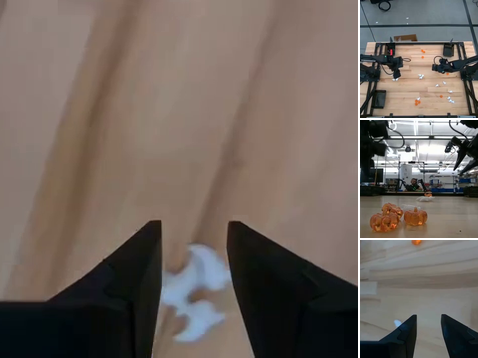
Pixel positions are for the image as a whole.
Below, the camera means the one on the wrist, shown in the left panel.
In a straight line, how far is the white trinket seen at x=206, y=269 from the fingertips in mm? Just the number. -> 93
